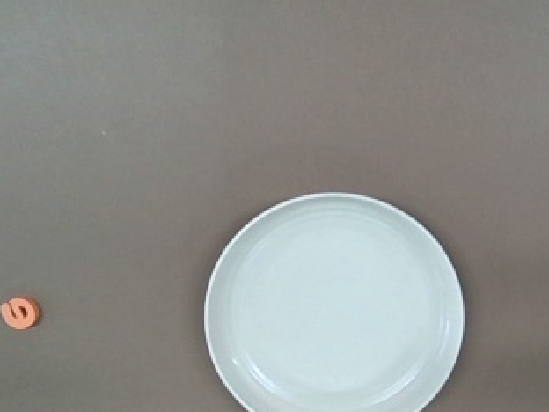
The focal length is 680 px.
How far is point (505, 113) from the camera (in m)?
0.514
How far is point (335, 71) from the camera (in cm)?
50.5
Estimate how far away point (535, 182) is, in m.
0.525
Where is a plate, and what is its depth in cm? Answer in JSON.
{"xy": [335, 298], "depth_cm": 53.8}
